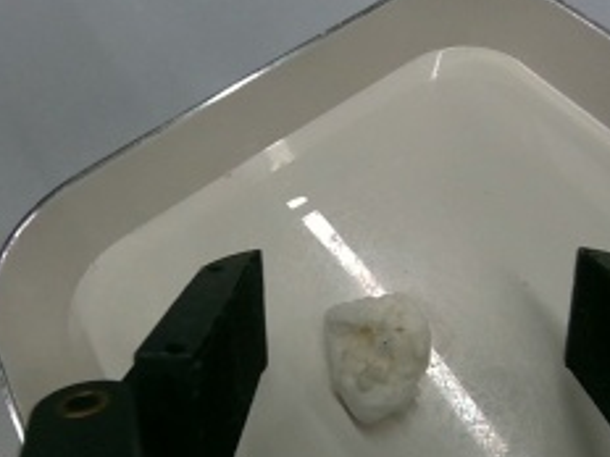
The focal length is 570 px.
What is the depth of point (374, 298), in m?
0.120
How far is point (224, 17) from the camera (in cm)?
18.2
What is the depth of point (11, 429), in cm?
12.2
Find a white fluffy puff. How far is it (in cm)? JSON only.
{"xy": [377, 326], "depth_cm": 11.4}
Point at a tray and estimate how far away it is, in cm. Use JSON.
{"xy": [466, 140], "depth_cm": 14.5}
